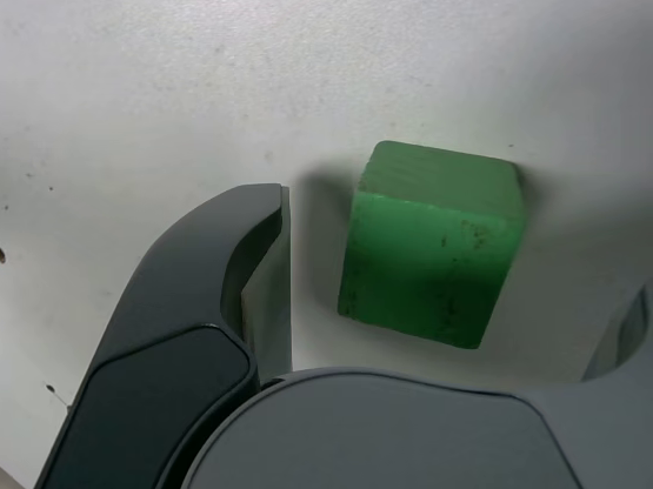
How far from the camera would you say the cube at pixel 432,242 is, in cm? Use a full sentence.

The distance between the lens and the cube at pixel 432,242 is 10 centimetres.

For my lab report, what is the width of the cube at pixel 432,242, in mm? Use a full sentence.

The cube at pixel 432,242 is roughly 36 millimetres across.

